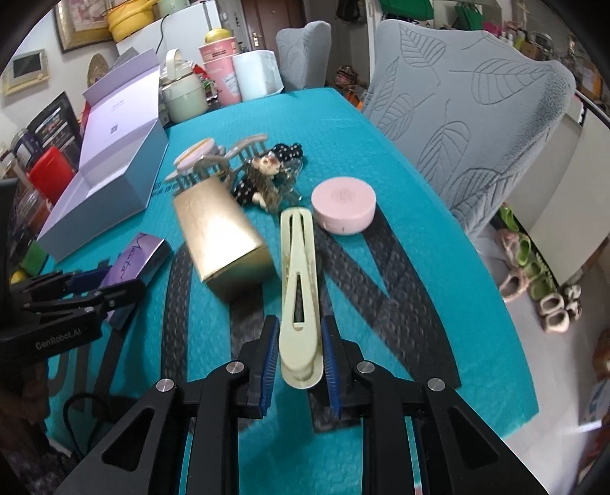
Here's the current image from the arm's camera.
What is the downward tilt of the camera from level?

52 deg

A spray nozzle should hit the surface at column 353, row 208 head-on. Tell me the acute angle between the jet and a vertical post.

3 deg

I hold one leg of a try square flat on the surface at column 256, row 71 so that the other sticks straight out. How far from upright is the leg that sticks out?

87 deg

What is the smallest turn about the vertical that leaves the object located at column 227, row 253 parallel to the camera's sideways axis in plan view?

55 deg

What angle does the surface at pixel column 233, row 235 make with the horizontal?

2 deg

